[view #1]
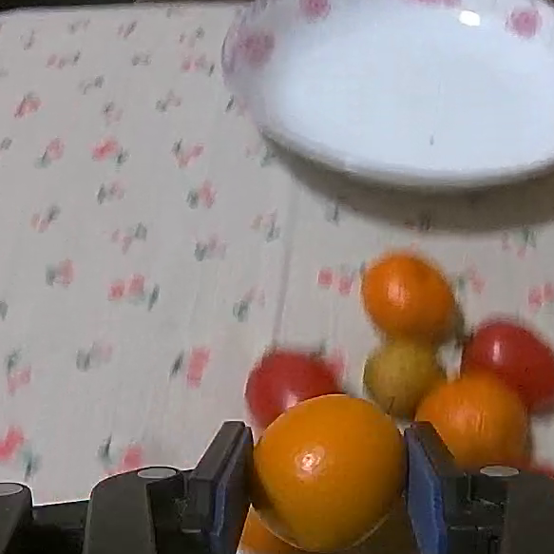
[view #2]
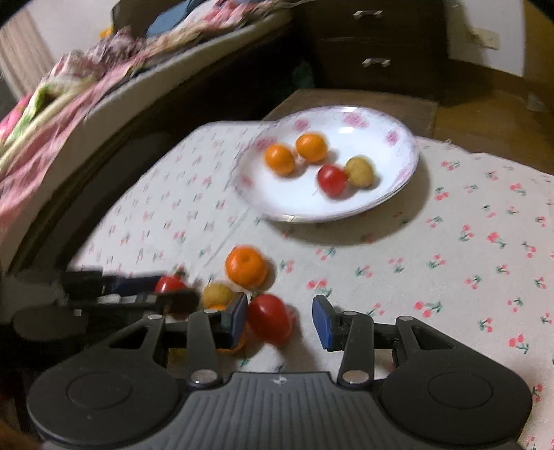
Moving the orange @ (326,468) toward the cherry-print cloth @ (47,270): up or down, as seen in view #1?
Up
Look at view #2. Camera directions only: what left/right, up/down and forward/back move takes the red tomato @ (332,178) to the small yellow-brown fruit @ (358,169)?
2.5 cm to the right, 0.9 cm up, 0.1 cm back
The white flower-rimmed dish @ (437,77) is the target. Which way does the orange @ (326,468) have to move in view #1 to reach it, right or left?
Right
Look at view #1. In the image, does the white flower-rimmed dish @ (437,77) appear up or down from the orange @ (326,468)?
Up
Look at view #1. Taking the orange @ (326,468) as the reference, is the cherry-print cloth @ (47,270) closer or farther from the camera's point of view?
Farther
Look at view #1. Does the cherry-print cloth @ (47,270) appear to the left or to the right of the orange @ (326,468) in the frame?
Left
